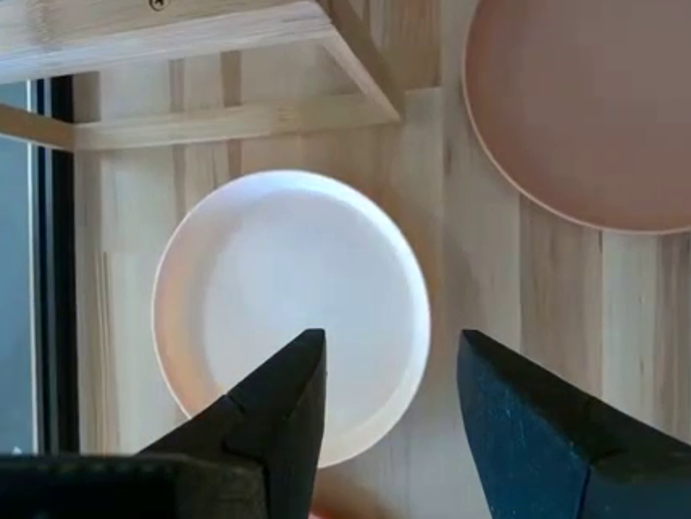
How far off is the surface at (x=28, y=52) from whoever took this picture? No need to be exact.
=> 20 cm
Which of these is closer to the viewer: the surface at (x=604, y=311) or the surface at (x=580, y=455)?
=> the surface at (x=580, y=455)
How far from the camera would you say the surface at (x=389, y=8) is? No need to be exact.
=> 33 cm
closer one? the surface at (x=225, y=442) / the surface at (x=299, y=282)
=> the surface at (x=225, y=442)
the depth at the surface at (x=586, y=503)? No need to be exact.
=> 6 cm
